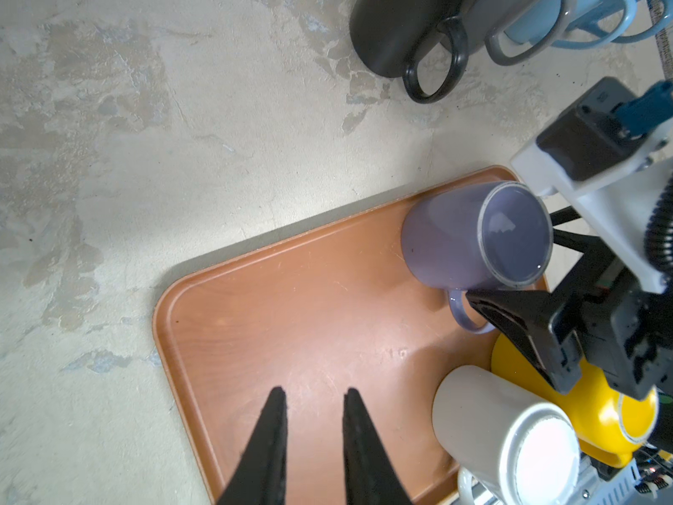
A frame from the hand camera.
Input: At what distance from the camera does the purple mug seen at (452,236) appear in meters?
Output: 0.227
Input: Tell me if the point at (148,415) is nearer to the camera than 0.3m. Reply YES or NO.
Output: YES
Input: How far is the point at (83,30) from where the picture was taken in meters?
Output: 0.198
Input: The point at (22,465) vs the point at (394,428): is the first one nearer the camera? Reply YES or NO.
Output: YES
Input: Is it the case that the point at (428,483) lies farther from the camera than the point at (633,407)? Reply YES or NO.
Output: YES
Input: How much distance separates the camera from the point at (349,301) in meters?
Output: 0.261
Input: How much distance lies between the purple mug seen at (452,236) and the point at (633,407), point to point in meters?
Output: 0.190
